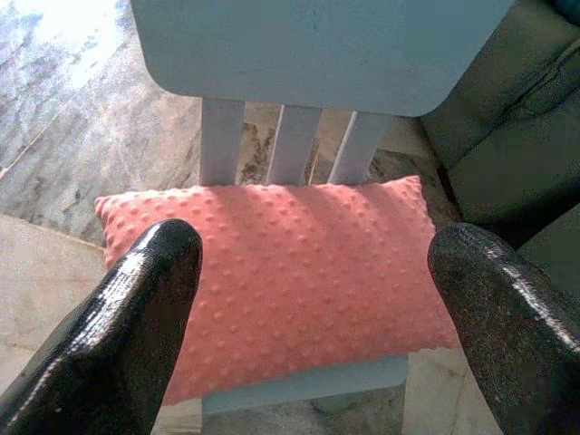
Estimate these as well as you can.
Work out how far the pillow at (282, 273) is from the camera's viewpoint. Around 37.7 cm
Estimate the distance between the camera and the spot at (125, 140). Around 82.2 cm
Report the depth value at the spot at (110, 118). Around 83.8 cm
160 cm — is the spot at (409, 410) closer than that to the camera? Yes
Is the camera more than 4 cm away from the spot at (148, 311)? Yes
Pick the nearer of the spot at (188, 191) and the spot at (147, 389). The spot at (147, 389)
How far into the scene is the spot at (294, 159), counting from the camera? Around 45.5 cm
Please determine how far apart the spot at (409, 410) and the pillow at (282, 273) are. Around 52.6 cm
